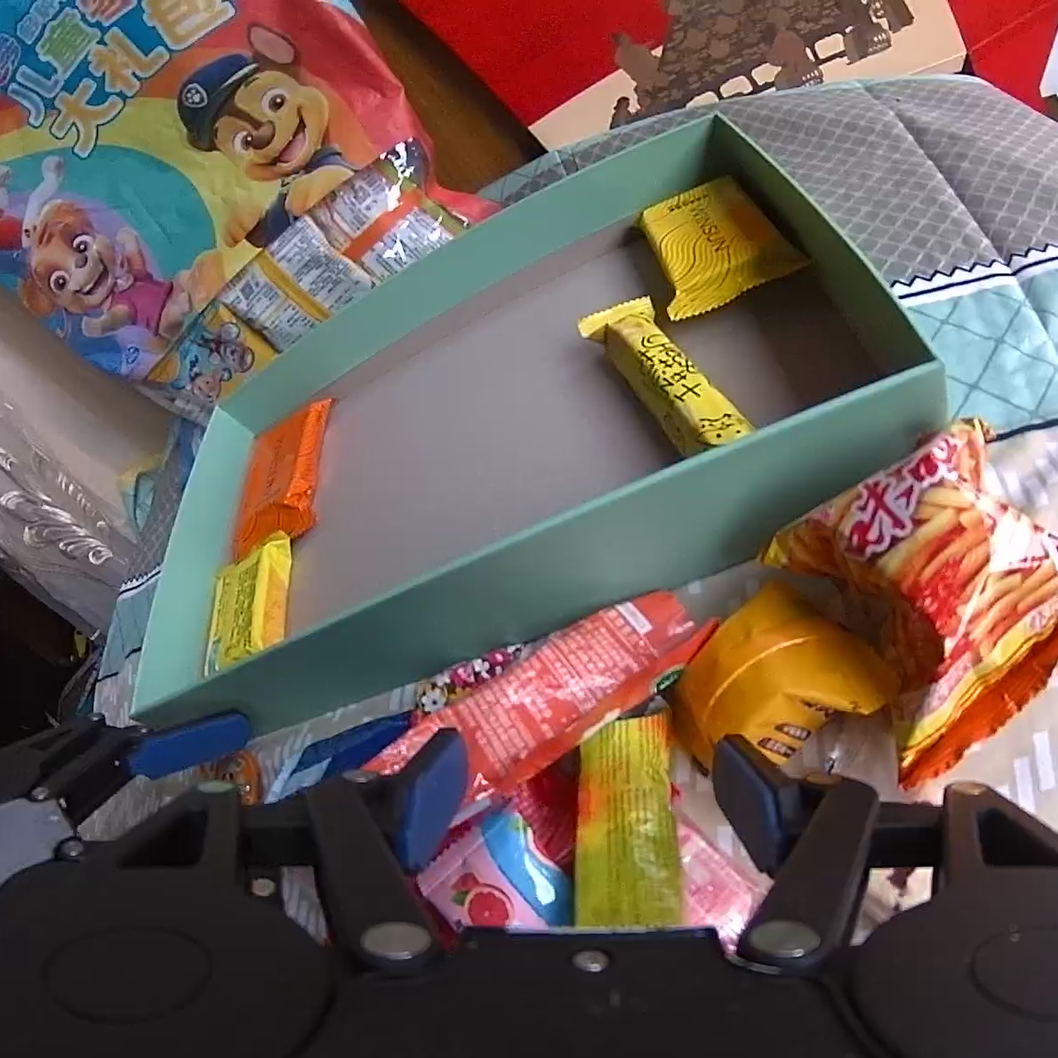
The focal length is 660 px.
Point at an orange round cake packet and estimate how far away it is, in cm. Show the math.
Pixel: (777, 685)
Edge pixels: (698, 762), (845, 628)
Apparent size = √((845 - 698)² + (762 - 628)²) = 199 px
Real size ≈ 5.7 cm
Depth = focal length × real size / apparent size = 660 × 5.7 / 199 = 18.9 cm
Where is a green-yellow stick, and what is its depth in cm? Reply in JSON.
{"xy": [621, 827], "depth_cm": 16.7}
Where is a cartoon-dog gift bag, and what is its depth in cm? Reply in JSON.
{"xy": [145, 177], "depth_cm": 34.2}
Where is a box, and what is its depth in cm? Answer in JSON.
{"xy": [475, 641], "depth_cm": 25.4}
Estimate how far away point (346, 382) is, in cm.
41.0
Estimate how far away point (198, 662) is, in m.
0.33
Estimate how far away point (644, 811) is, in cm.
16.9
